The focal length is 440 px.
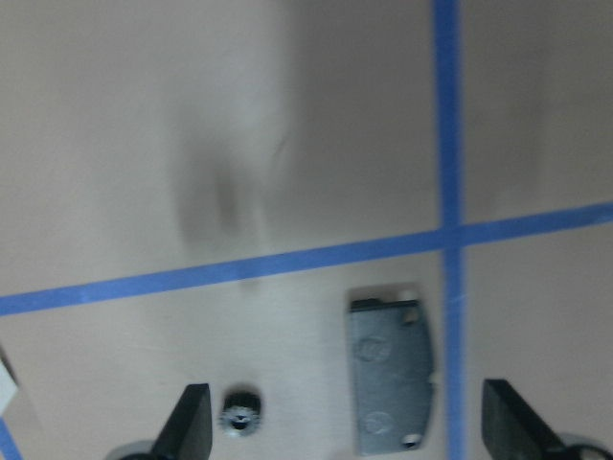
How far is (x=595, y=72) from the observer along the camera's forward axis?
20.6 cm

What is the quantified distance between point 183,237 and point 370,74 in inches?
4.78

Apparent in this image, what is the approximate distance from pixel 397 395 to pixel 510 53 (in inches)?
7.14

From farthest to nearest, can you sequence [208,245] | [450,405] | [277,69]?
[450,405] → [208,245] → [277,69]

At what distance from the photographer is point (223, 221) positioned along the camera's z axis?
225 millimetres

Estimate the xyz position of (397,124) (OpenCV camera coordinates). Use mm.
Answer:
(42, -51, 211)

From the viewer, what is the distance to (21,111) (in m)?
0.207

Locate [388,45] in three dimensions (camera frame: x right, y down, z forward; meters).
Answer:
(0.036, -0.084, 0.201)

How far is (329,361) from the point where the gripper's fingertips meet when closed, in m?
0.091

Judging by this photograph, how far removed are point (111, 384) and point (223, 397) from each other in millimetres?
65

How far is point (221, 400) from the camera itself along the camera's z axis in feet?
0.846

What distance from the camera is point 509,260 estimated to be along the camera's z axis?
234 millimetres

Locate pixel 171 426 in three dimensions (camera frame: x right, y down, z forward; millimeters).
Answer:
(-36, 52, 118)

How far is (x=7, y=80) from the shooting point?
20.3 cm

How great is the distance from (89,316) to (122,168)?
86 mm

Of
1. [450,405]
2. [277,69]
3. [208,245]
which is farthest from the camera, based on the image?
[450,405]

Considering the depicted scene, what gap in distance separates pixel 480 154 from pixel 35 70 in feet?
0.694

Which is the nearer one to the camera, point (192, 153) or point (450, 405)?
point (192, 153)

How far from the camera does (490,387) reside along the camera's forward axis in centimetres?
13.8

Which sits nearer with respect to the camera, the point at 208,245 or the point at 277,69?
the point at 277,69

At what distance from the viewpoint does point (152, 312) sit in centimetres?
24.1

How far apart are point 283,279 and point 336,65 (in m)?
0.109

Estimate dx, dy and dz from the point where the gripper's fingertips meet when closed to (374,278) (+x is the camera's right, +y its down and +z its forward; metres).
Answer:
(0.022, -0.033, 0.076)

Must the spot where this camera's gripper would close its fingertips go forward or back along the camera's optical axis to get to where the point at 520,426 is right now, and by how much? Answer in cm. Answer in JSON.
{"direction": "back", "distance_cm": 4.2}

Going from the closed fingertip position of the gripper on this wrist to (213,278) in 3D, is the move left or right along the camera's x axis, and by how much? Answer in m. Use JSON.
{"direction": "left", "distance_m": 0.063}

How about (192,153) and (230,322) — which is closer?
(192,153)

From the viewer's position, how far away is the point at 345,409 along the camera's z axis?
0.854 ft
